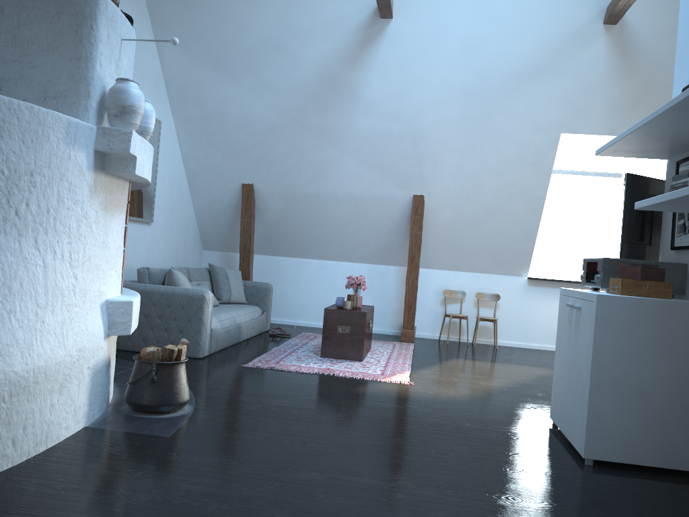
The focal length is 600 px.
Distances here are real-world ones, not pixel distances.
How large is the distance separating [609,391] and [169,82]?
585cm

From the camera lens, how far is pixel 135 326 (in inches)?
144

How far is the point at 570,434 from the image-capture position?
3497mm

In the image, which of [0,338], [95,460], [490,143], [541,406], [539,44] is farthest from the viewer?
[490,143]

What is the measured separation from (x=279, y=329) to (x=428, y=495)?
15.5 ft

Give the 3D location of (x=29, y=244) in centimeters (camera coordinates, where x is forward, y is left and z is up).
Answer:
(278, 147, 7)

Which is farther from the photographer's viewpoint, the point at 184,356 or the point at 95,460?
the point at 184,356

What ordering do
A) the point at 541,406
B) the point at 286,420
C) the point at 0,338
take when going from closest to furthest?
the point at 0,338 < the point at 286,420 < the point at 541,406

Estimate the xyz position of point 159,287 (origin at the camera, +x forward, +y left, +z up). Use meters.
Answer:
(5.40, 1.68, -0.26)

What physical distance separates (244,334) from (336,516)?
439cm

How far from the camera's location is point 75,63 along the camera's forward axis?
316cm

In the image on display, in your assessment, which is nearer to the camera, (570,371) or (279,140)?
(570,371)

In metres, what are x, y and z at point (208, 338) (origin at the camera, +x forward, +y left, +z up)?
(5.46, 1.24, -0.74)

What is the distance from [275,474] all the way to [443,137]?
5045mm

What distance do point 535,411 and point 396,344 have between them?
9.82ft

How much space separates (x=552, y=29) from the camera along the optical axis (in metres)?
5.96

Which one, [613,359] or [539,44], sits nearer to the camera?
[613,359]

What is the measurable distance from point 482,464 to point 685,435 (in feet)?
3.57

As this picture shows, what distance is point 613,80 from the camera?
6.18 metres

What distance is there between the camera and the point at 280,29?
6382 millimetres

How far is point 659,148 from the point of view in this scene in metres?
3.65

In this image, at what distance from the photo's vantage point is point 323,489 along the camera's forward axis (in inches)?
101

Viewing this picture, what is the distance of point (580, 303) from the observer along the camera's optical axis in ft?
11.5
